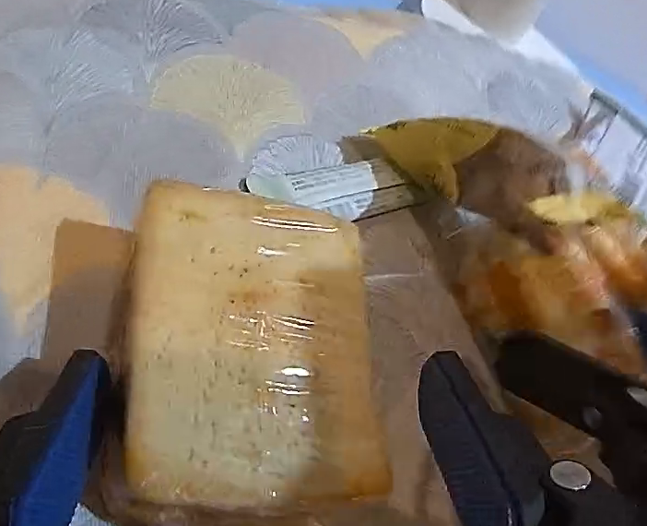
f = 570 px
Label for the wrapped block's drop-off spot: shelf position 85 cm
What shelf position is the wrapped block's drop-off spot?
The drop-off spot is at shelf position 85 cm.
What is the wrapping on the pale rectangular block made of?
It seems to be made of clear plastic film.
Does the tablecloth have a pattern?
Yes, it has a pattern of overlapping fan shapes.
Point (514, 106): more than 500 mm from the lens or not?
no
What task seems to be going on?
Picking up a wrapped food item
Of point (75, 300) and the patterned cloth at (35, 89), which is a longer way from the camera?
the patterned cloth at (35, 89)
